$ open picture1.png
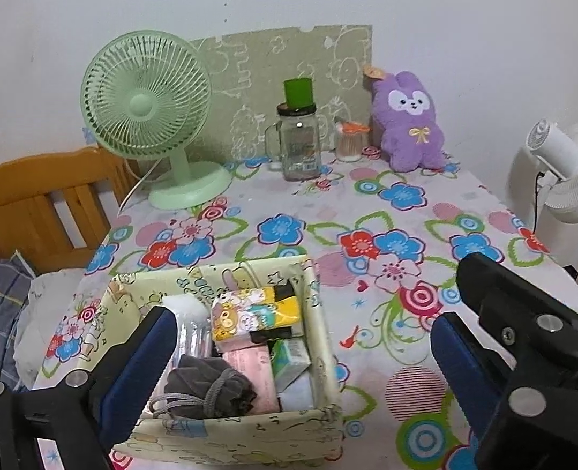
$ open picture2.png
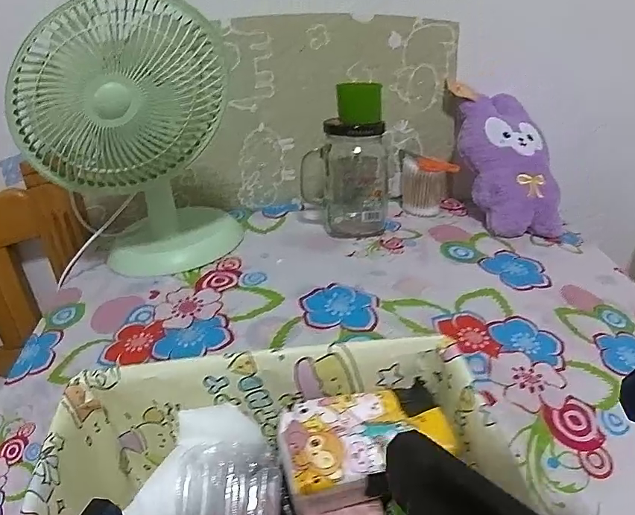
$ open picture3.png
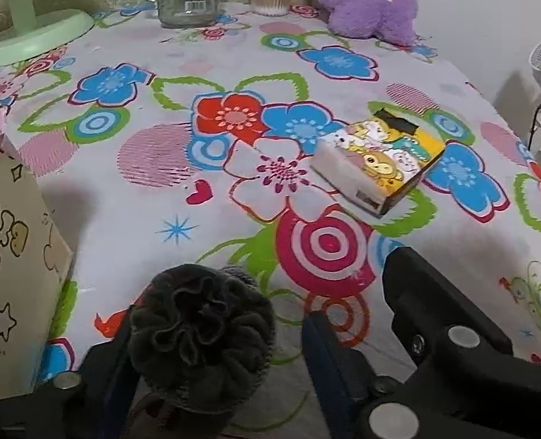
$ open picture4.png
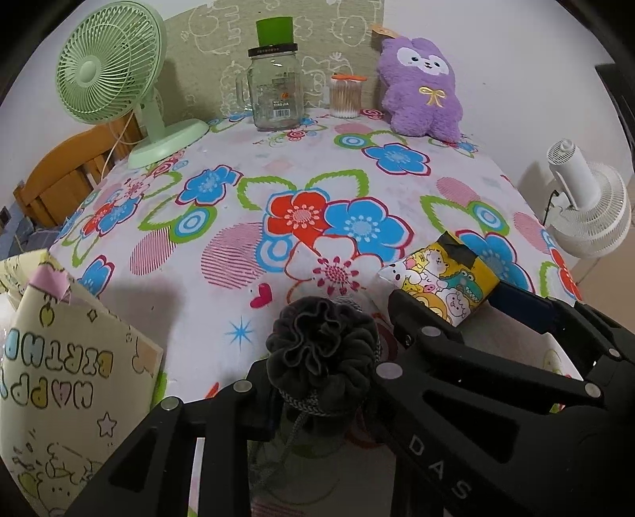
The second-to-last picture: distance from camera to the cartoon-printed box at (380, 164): 7.0 inches
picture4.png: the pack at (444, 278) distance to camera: 5.0 inches
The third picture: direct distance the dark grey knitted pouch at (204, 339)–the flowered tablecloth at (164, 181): 5.1 inches
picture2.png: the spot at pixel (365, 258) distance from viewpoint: 20.3 inches
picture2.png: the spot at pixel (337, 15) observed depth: 22.7 inches
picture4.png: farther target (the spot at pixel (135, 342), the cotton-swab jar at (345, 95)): the cotton-swab jar at (345, 95)
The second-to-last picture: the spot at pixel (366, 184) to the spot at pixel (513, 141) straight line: 8.6 inches
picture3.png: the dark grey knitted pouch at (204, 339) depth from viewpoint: 3.1 inches
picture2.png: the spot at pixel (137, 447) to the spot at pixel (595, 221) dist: 33.5 inches
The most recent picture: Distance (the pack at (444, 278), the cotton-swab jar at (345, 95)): 14.0 inches
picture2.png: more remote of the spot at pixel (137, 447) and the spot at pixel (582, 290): the spot at pixel (582, 290)
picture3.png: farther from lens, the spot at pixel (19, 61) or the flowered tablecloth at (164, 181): the spot at pixel (19, 61)
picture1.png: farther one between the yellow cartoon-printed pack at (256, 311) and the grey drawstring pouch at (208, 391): the yellow cartoon-printed pack
